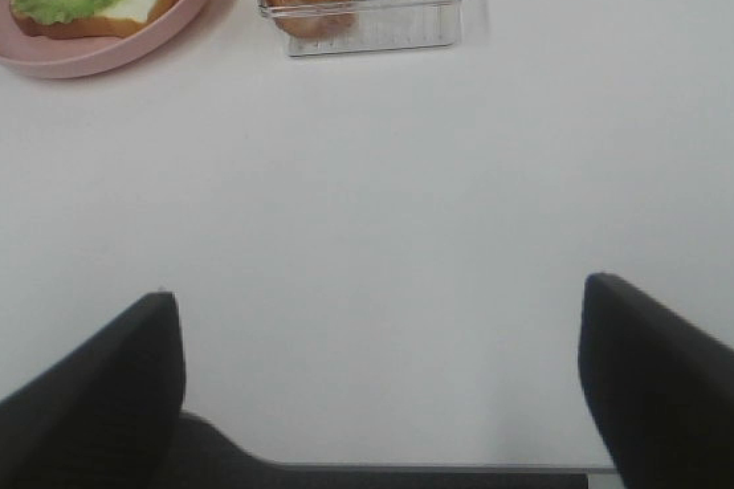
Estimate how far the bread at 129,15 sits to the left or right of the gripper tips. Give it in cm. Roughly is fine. Just about 16 cm left.
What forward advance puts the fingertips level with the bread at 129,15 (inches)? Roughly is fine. Something like 15 in.
